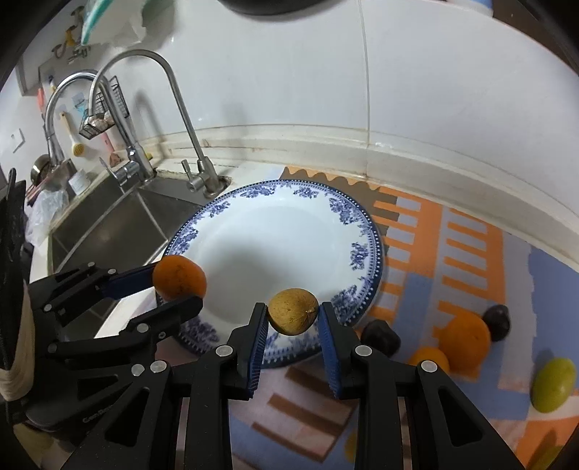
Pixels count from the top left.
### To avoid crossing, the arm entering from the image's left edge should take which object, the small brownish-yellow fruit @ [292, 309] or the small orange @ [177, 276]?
the small orange

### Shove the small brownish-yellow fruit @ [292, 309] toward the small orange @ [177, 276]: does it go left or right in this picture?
left

